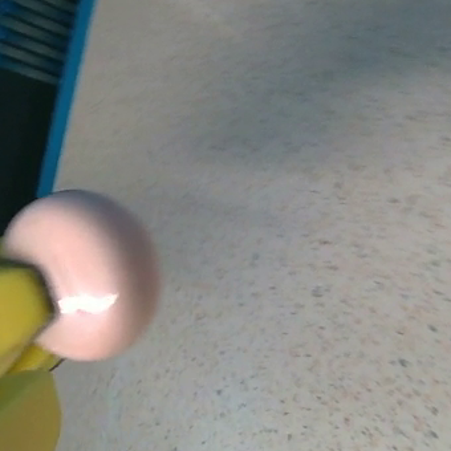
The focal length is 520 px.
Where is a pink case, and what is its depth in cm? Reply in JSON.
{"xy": [82, 271], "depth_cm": 13.5}
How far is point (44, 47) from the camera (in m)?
0.732
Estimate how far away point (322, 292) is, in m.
0.336
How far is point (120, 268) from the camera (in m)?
0.134
